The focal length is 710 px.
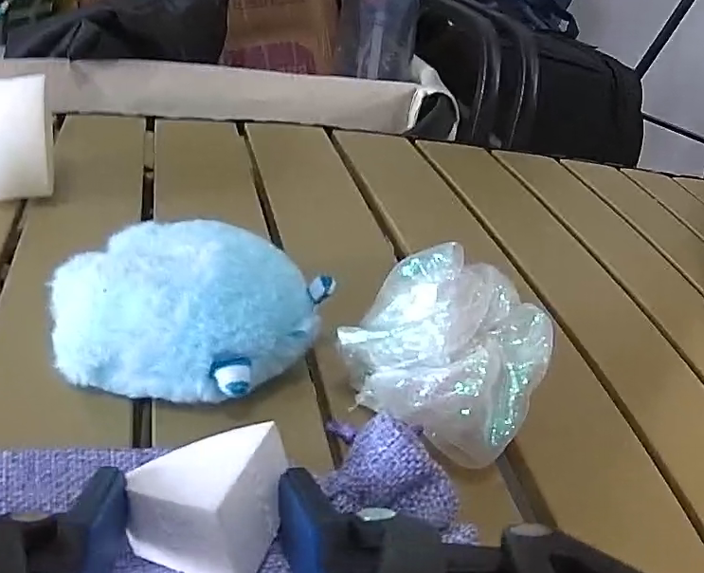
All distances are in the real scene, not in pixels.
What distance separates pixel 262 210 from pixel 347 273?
7.1 centimetres

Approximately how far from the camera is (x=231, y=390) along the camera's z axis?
0.670 ft

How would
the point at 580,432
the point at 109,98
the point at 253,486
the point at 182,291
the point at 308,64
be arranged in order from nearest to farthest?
the point at 253,486 < the point at 182,291 < the point at 580,432 < the point at 109,98 < the point at 308,64

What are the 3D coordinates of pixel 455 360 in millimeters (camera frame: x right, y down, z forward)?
(31, 21, 205)

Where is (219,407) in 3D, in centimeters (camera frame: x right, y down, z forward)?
(-4.2, 3.9, 22.1)

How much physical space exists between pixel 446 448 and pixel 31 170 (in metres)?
0.220

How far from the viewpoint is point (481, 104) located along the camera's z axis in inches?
19.86

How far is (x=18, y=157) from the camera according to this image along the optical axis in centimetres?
29.1

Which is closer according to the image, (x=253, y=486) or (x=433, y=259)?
(x=253, y=486)

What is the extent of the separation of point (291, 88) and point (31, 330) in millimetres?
322

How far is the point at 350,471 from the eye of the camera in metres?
0.173

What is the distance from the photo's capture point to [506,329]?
0.695 feet

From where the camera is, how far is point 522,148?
1.708ft

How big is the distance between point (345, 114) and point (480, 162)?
0.357 feet

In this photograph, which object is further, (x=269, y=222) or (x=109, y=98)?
(x=109, y=98)

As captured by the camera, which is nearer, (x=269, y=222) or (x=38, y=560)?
(x=38, y=560)

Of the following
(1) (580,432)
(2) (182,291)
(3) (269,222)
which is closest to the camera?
(2) (182,291)

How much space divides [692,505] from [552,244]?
0.619 feet

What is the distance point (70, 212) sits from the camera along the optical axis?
0.320 meters

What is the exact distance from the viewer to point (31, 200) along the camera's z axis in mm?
322

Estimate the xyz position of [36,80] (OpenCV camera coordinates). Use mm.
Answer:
(-145, -99, 299)

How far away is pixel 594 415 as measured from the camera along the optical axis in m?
0.255

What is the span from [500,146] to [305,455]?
14.49 inches
